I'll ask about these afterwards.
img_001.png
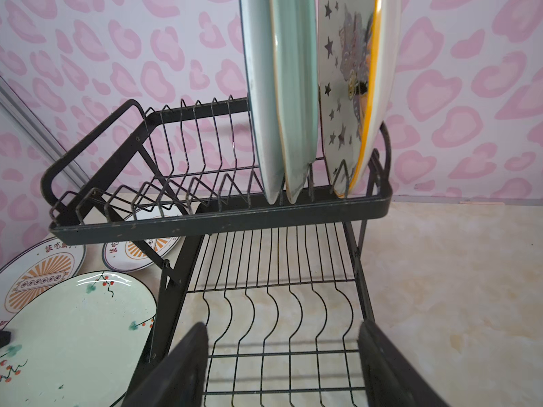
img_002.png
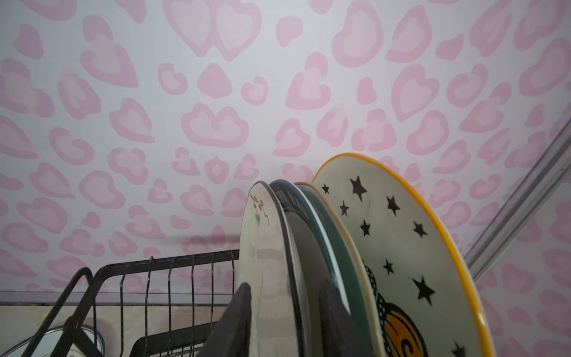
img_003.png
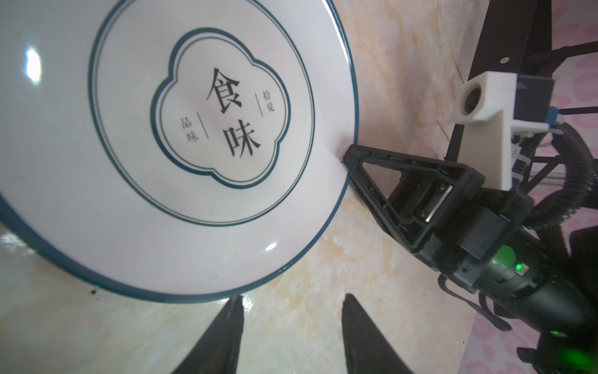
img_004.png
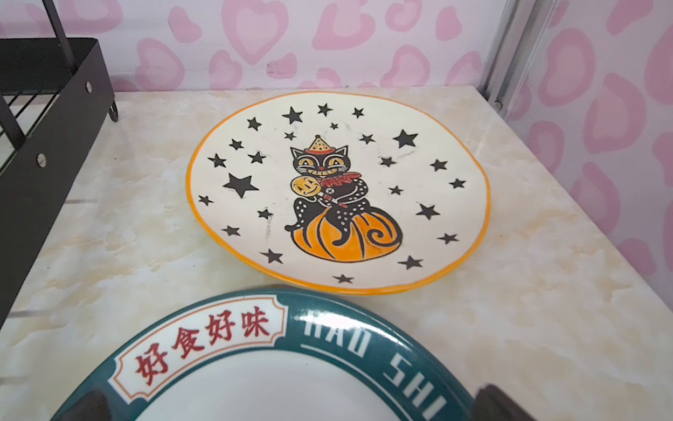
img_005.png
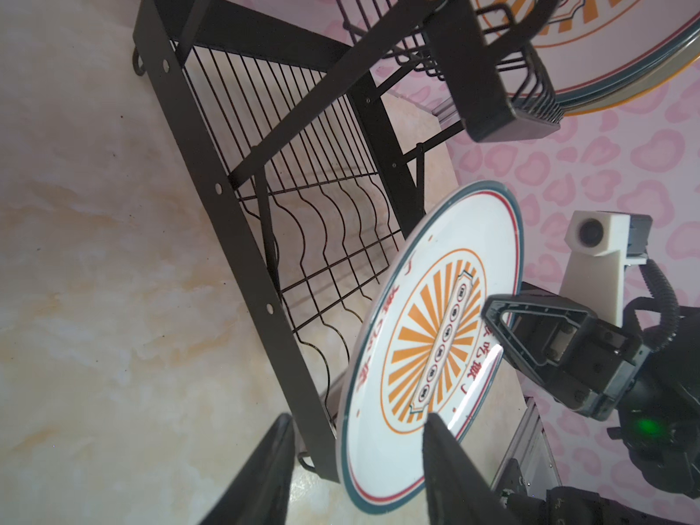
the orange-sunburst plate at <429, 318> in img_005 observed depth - 166 millimetres.
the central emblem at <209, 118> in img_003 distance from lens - 124 millimetres.
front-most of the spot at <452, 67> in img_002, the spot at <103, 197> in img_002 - The spot at <452, 67> in img_002.
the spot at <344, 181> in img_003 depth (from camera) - 173 millimetres.
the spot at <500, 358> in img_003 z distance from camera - 592 millimetres.
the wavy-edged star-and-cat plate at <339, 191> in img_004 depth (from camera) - 283 millimetres.
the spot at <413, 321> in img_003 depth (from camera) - 356 millimetres.
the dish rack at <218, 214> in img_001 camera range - 165 millimetres.
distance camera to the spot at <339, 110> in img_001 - 245 millimetres.
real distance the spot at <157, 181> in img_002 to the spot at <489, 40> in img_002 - 551 millimetres.
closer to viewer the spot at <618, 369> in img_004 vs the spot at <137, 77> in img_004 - The spot at <618, 369> in img_004.
